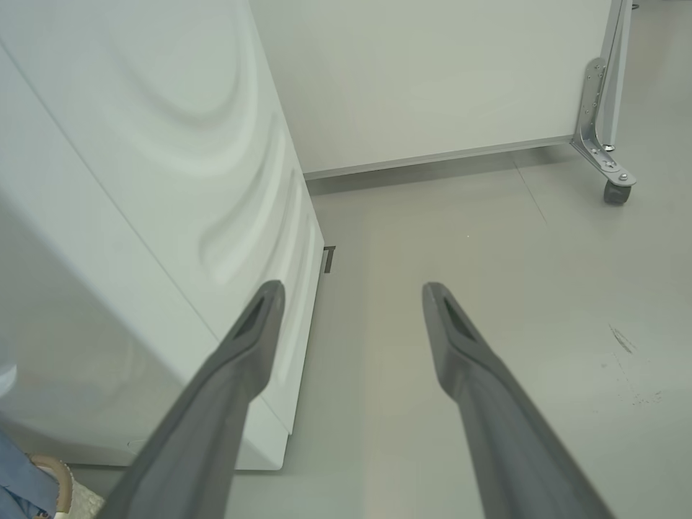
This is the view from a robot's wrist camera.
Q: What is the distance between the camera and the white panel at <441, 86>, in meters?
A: approx. 0.677 meters
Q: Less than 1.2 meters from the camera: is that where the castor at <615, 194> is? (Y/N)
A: Y
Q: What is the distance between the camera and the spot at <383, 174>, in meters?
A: approx. 0.922 meters
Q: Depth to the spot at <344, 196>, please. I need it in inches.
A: approx. 34.8 inches
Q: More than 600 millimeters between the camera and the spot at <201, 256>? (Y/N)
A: N
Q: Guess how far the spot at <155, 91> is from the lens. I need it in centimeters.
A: approx. 25.7 centimeters
